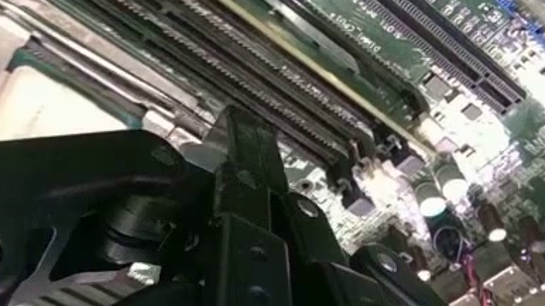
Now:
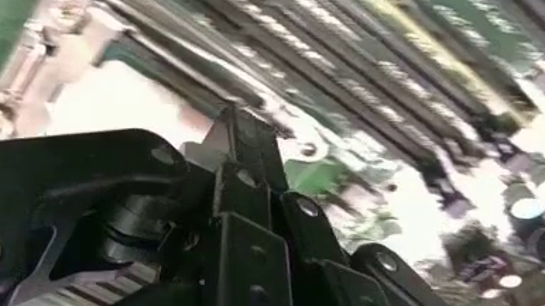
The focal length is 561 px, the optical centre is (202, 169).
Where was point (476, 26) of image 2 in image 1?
[369, 32]
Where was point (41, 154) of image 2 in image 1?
on the gripper
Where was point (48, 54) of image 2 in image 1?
out of view
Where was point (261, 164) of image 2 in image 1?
on the gripper
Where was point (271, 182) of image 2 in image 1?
on the gripper
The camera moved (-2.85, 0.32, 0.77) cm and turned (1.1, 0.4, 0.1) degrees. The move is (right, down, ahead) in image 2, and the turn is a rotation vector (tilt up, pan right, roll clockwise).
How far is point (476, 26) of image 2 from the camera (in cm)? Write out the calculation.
Same point in image 1: (369, 32)
Lens distortion: small
Corrected for the turn = (369, 32) rotated by (-1.1, -0.4, -0.1) degrees = (364, 43)
Shift in x = 364 - 476 = -112 px
Pixels from centre = 364 - 202 = 162 px
Depth = (focal length * move right - pixels from centre * move ahead) / shift = (561 * (-2.85) - 162 * 0.77) / (-112) = (-1598.85 - 124.74) / (-112) = -1723.59 / (-112) = 15.4 cm
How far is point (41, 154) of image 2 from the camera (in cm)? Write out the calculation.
Same point in image 1: it moves with the camera, so can't triangulate
Estimated depth ≈ 9.4 cm
